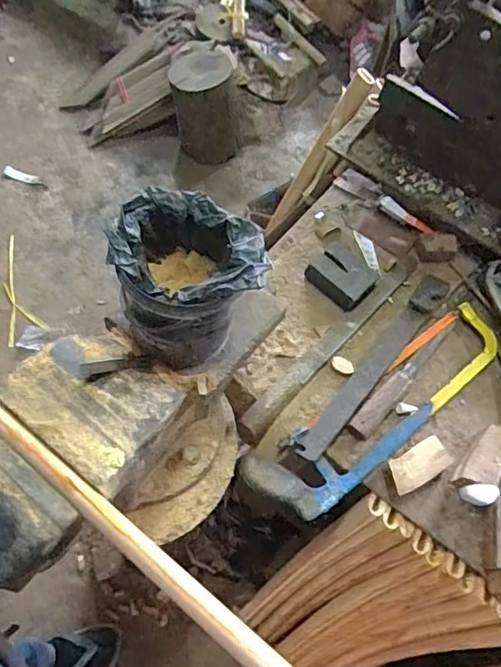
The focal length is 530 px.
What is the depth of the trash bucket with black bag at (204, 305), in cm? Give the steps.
Edges: (186, 190), (186, 371)
True span ~ 18.1 cm
Span in pixels = 371 - 190 = 181 px
Distance = focal length * true span / span in pixels = 530 * 18.1 / 181 = 53.0 cm
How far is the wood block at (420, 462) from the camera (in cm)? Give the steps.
Edges: (393, 482), (447, 449)
True span ~ 8.0 cm
Span in pixels = sqrt((447 - 393)**2 + (482 - 449)**2) = 63 px
Distance = focal length * true span / span in pixels = 530 * 8.0 / 63 = 67.3 cm
